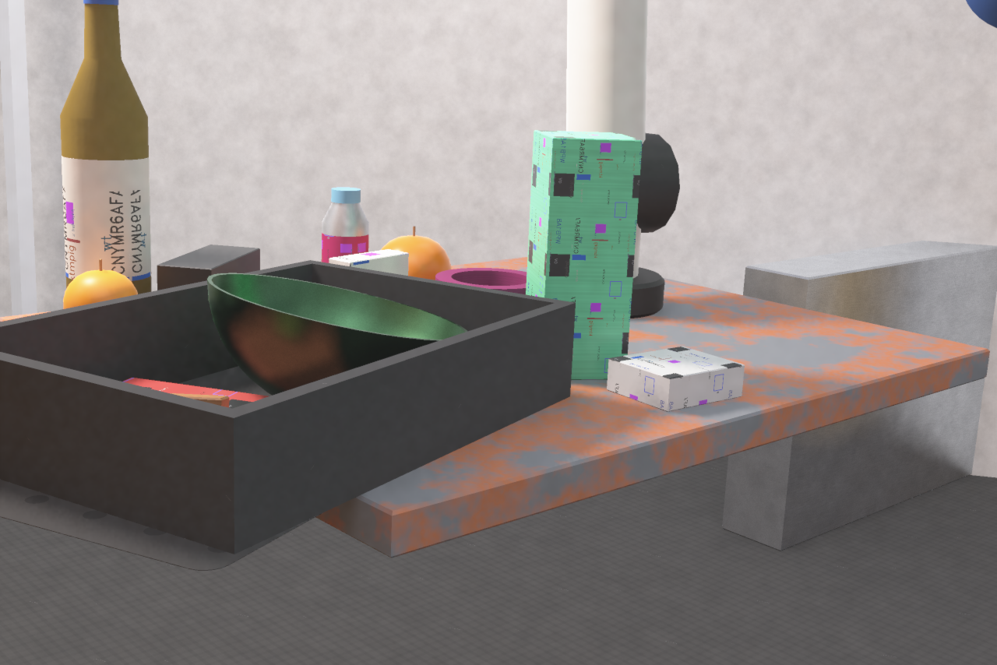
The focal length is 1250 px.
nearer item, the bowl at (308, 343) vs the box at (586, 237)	The bowl
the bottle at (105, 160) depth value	44 in
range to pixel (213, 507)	26 in
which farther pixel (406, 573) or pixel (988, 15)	Pixel (406, 573)
